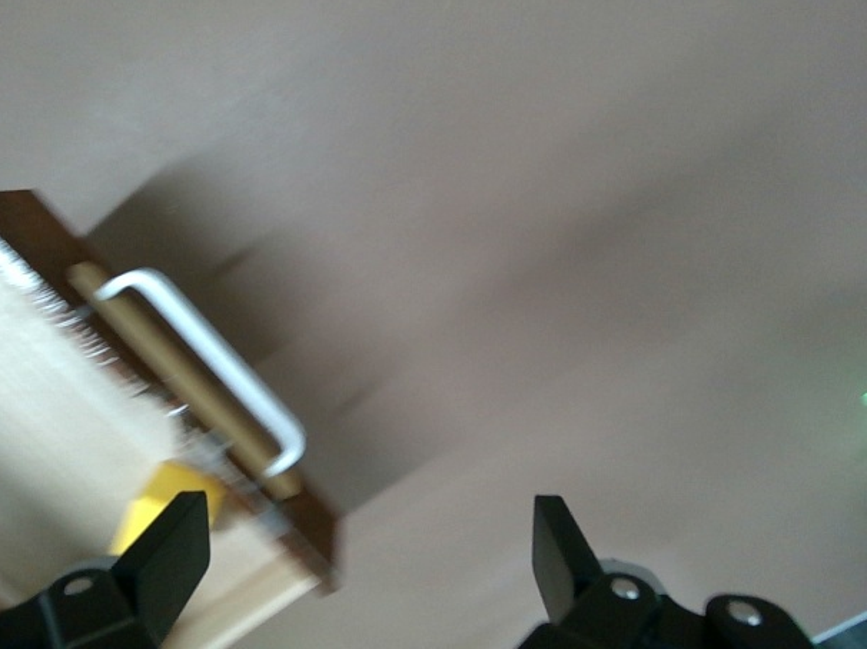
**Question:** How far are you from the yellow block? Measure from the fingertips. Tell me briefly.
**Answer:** Roughly 29.3 cm.

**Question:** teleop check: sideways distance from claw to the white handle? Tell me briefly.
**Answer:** 15.6 cm to the left, approximately.

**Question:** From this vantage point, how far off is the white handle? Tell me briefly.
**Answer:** Estimated at 34.9 cm.

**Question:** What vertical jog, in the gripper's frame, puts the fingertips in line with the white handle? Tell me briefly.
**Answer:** A correction of 5.5 cm up.

